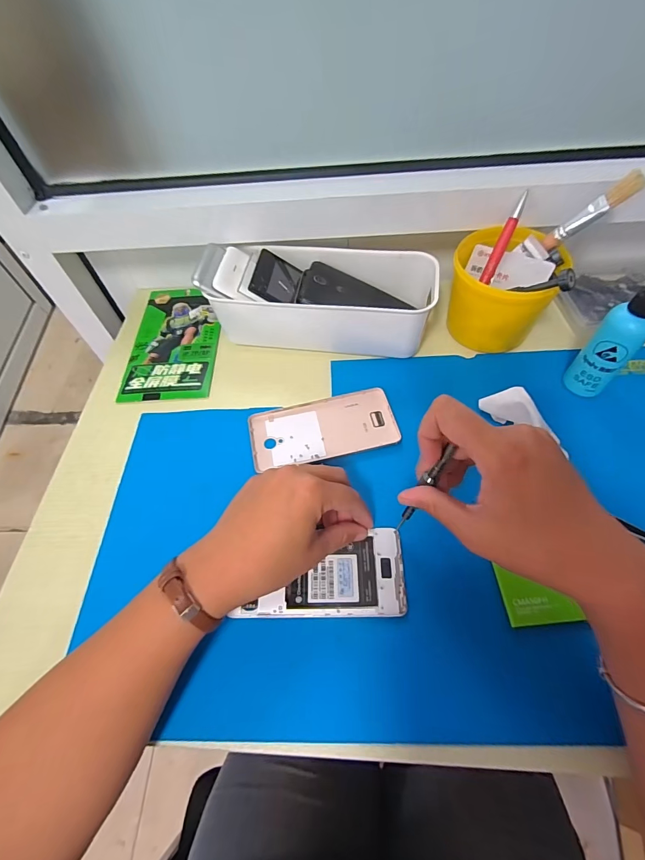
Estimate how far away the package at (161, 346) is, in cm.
47.7
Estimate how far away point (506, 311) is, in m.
0.371
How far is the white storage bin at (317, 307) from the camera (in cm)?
44.2
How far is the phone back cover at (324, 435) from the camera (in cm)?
39.3
